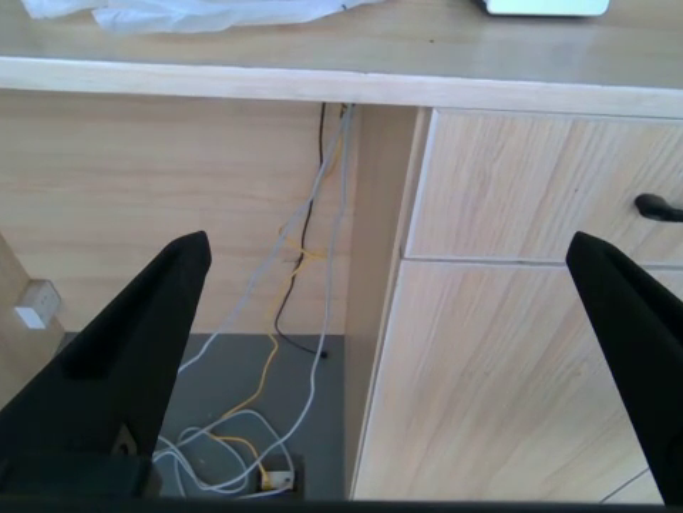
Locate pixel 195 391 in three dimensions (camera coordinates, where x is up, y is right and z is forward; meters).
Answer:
(-0.323, -0.349, 1.119)

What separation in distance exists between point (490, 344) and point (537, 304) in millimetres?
71

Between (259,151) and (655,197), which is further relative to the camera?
(259,151)

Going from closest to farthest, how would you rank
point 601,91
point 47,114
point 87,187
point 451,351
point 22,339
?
1. point 601,91
2. point 451,351
3. point 47,114
4. point 87,187
5. point 22,339

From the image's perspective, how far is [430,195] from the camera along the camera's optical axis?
0.342 m

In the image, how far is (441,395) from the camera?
1.800 feet

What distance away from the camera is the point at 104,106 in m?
0.783

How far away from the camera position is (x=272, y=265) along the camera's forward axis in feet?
3.417

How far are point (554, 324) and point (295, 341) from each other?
2.708ft

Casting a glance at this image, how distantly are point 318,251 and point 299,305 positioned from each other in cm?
19.9

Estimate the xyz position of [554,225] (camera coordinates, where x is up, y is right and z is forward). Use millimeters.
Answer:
(23, 166, 366)

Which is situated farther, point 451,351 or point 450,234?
point 451,351

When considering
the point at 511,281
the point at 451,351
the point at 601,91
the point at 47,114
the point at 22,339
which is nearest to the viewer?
the point at 601,91

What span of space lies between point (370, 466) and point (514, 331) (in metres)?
0.361

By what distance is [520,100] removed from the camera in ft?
0.924

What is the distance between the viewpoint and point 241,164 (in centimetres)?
85.0

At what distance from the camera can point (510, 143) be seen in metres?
0.305

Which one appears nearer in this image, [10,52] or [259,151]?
[10,52]

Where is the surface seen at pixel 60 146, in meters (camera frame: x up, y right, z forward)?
(0.192, -0.491, 0.835)

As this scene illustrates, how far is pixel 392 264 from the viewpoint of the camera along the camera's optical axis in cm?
40.4

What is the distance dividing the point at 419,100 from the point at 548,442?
59.2 centimetres

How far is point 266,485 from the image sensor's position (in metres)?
0.999

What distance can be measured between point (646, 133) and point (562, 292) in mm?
173
